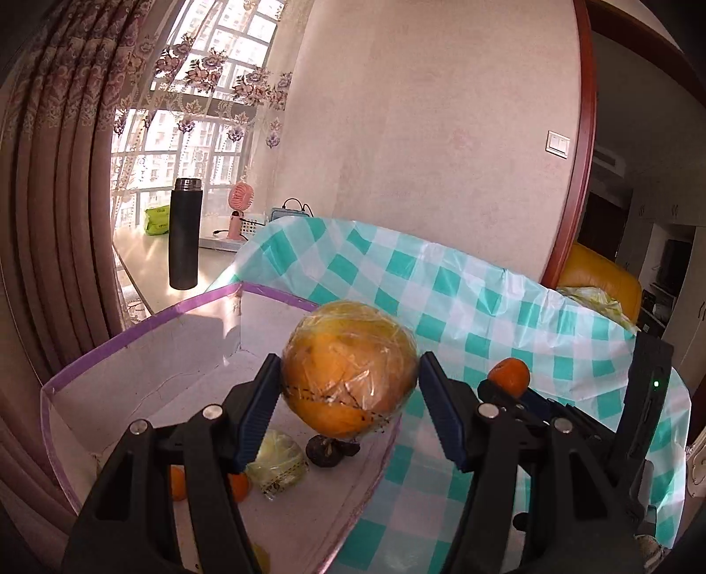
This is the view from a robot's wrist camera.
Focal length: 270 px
Point <424, 315> lies at roughly 58 centimetres from the camera.
Looking at point <190, 256> and point <392, 482>, what sits nearer the lens is point <392, 482>.
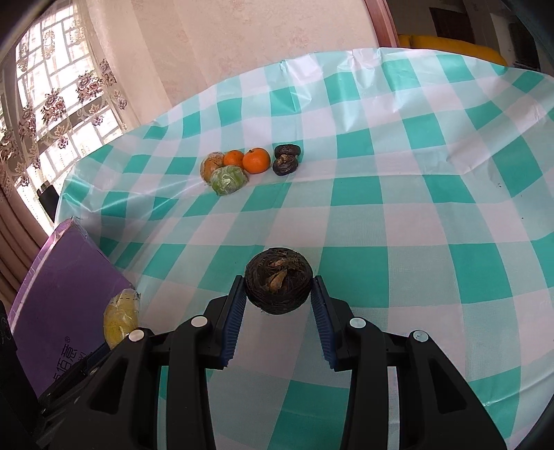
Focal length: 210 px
Point <228, 400> lies at roughly 11 centimetres from the camera.
Looking at point <336, 333> and point <299, 401>, what sits nearer the lens is point <336, 333>.
